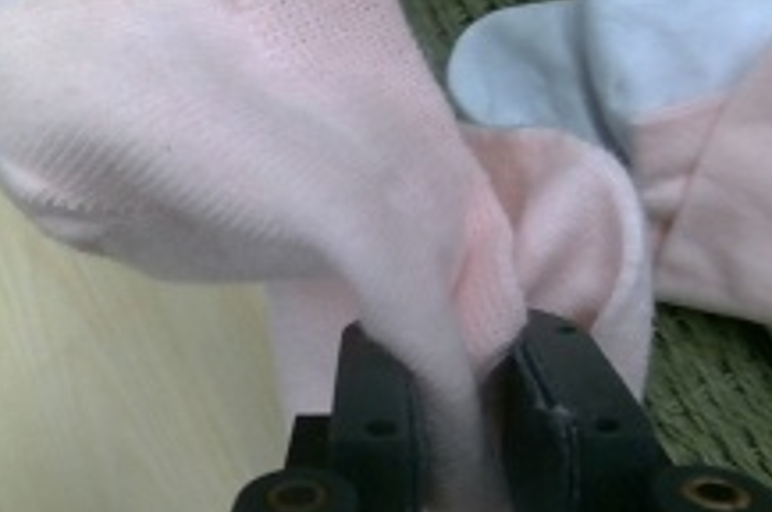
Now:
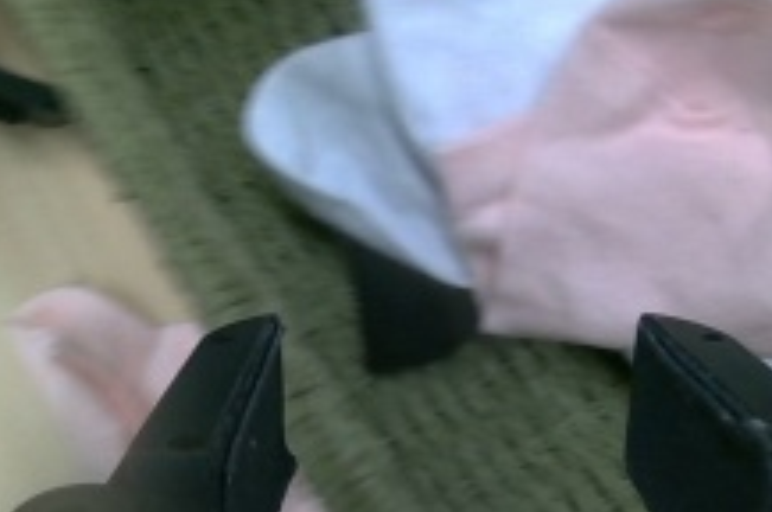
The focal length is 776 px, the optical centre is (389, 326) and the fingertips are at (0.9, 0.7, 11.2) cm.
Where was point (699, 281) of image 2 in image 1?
out of view
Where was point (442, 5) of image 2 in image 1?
out of view
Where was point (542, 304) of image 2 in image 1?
[707, 276]
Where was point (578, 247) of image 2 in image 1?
[753, 226]
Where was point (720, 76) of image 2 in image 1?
out of view
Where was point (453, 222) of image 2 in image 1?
[636, 190]
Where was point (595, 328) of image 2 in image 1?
[757, 305]
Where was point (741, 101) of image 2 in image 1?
out of view
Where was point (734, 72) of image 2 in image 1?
out of view
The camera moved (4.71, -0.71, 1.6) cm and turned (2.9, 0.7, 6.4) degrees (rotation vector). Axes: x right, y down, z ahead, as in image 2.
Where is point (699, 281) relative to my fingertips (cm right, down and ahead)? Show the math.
Same point in image 1: out of view, so can't triangulate
Estimated depth ≈ 19.2 cm
Right of the camera = (x - centre x) × depth / focal length = (699 - 389) × 19.2 / 776 = 7.7 cm
Down from the camera = (y - centre y) × depth / focal length = (281 - 326) × 19.2 / 776 = -1.1 cm
From the fingertips = (right, down, depth) - fingertips = (7.7, -1.1, 19.2) - (0.9, 0.7, 11.2) = (6.8, -1.8, 8.0) cm
Would the fingertips close on that exact spot? no
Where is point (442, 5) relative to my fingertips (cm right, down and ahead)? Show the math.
Same point in image 1: out of view, so can't triangulate
Estimated depth ≈ 20.8 cm
Right of the camera = (x - centre x) × depth / focal length = (442 - 389) × 20.8 / 776 = 1.4 cm
Down from the camera = (y - centre y) × depth / focal length = (5 - 326) × 20.8 / 776 = -8.6 cm
From the fingertips = (right, down, depth) - fingertips = (1.4, -8.6, 20.8) - (0.9, 0.7, 11.2) = (0.5, -9.3, 9.6) cm
Would the fingertips close on that exact spot? no
